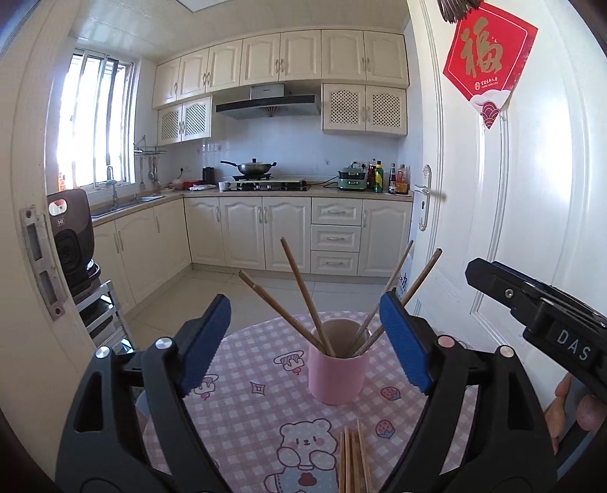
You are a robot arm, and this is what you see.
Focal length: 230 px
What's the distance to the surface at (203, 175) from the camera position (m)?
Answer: That's 2.32 m.
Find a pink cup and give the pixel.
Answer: (337, 374)
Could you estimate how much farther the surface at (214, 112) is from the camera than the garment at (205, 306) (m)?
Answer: The camera can't see the garment from here.
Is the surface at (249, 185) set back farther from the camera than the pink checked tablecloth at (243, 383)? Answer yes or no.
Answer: Yes.
